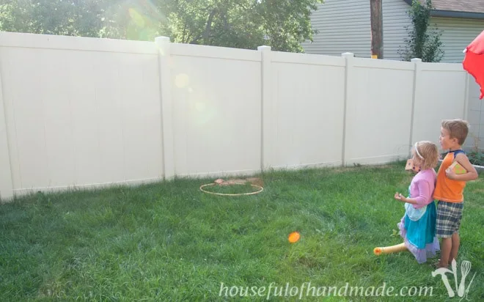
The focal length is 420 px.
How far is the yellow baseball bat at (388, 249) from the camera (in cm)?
363.4
